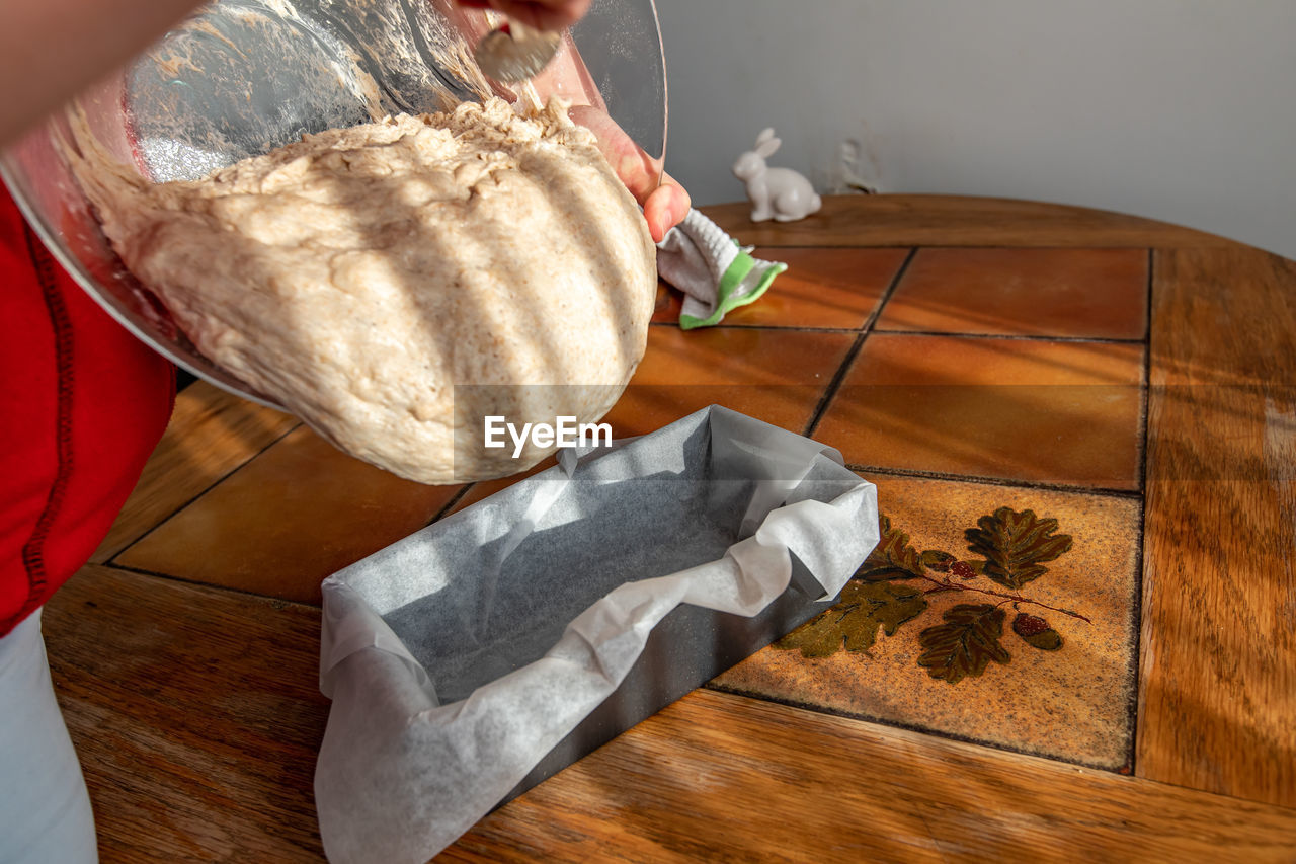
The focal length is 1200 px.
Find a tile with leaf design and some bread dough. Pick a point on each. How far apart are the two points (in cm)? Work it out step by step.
Tile with leaf design: at (973, 627), depth: about 52.8 cm
Bread dough: at (405, 281), depth: about 42.4 cm
Offset in the image plane: about 26.8 cm
Depth offset = 52.8 - 42.4 = 10.4 cm
Straight-line distance = sqrt(offset in the image plane^2 + depth offset^2) = sqrt(26.8^2 + 10.4^2) = 28.7 cm
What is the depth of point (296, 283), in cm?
41.1
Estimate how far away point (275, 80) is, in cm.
49.8
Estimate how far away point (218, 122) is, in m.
0.49
